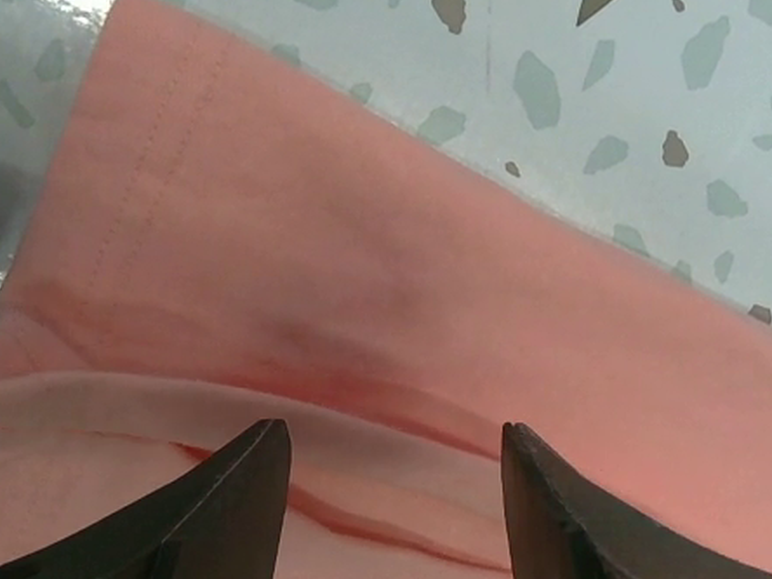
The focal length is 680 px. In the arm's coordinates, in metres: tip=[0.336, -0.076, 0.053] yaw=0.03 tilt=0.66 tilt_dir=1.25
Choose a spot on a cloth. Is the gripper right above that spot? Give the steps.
Cloth: at (242, 252)
Where the gripper would land: (360, 381)
Gap right in the picture: about -0.029 m
Gap up in the picture: about 0.036 m
Picture right, in the arm's axes = (cos(yaw), sin(yaw)) = (cos(0.03), sin(0.03)) = (1.000, 0.030)
Picture up, in the arm's axes = (-sin(yaw), cos(yaw)) = (-0.030, 1.000)
Move = gap right * picture right + gap up * picture up = -0.029 * (1.000, 0.030) + 0.036 * (-0.030, 1.000) = (-0.030, 0.035) m
Goal = tip + move = (0.336, -0.076) + (-0.030, 0.035) = (0.306, -0.041) m
Length of the move = sqrt((-0.030)^2 + 0.035^2) = 0.046 m
Lined up (within 0.02 m)? 0.046 >= 0.02, so no
